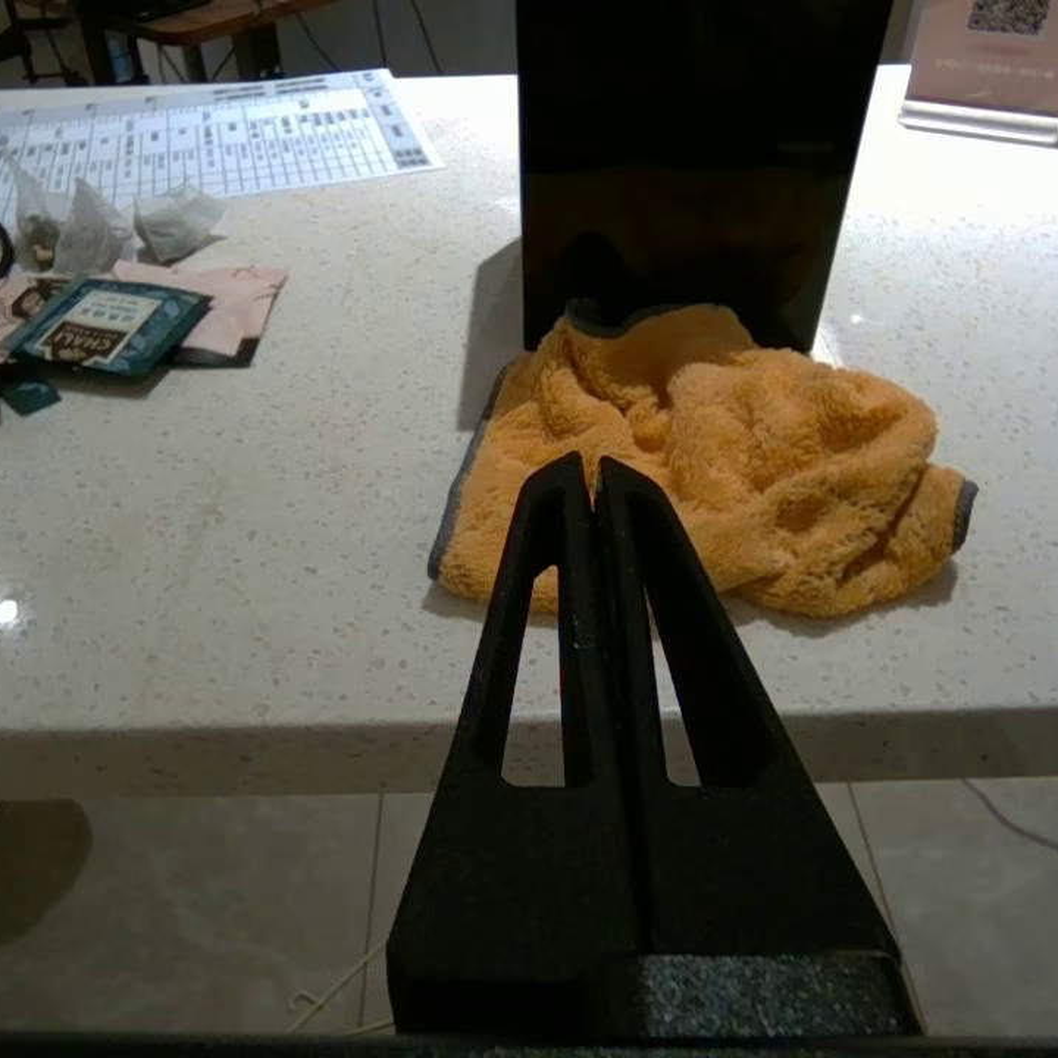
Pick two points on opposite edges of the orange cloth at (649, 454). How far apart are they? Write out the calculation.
Physical size ≈ 17.3 cm
Edge pixels: (478, 446), (952, 470)
Size in the image = √((952 - 478)² + (470 - 446)²) = 475 px
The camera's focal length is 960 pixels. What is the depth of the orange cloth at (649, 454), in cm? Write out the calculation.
Distance = focal length · physical size / size in the image = 960 · 17.3 / 475 = 35.0 cm
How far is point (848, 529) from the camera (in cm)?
31.8
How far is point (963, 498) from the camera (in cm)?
32.1
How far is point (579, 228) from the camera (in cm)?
39.9
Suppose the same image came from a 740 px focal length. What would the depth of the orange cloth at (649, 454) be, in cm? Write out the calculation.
Distance = focal length · physical size / size in the image = 740 · 17.3 / 475 = 27.0 cm
